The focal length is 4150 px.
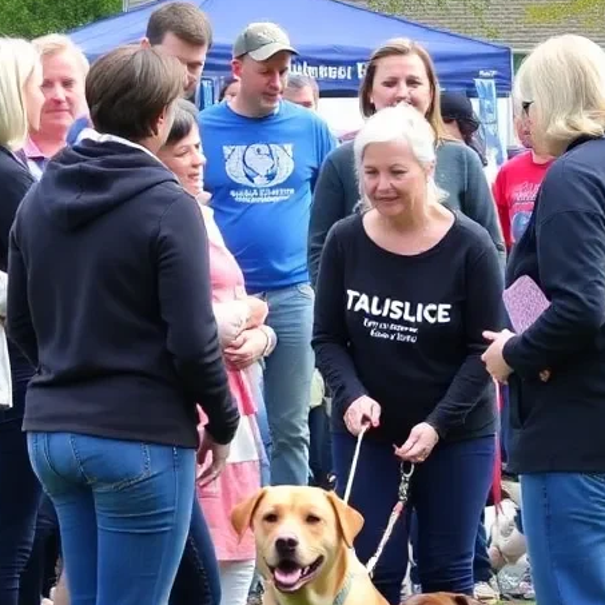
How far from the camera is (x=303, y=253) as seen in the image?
17889 mm

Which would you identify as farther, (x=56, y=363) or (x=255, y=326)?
(x=255, y=326)

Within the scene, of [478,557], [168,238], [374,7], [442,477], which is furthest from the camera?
[374,7]

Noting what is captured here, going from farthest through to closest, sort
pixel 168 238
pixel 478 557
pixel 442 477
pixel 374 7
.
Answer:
pixel 374 7, pixel 478 557, pixel 442 477, pixel 168 238

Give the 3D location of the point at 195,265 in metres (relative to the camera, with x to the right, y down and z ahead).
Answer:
(-0.27, -0.09, 10.37)

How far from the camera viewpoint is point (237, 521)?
448 inches

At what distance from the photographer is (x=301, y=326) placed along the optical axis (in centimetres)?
1760

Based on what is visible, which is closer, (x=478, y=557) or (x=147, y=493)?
(x=147, y=493)

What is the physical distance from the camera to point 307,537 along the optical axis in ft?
36.4

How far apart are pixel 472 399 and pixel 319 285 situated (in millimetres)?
727

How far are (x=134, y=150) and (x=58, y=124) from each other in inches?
202

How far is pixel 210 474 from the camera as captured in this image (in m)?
11.2

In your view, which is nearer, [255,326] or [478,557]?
[255,326]

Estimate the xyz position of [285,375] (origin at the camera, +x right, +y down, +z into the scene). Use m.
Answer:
(-0.07, 0.31, 17.78)

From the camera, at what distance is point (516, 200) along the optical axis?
61.2 ft

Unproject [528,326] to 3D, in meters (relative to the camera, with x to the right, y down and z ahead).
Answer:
(0.58, 0.06, 10.58)

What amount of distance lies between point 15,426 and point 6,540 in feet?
1.26

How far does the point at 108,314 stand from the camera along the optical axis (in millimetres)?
10403

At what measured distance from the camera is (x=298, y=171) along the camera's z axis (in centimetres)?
1753

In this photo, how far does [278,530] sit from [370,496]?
188cm

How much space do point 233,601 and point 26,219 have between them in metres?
5.21

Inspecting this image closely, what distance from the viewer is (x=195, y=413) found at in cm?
1075

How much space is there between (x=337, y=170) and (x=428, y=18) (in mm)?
61786
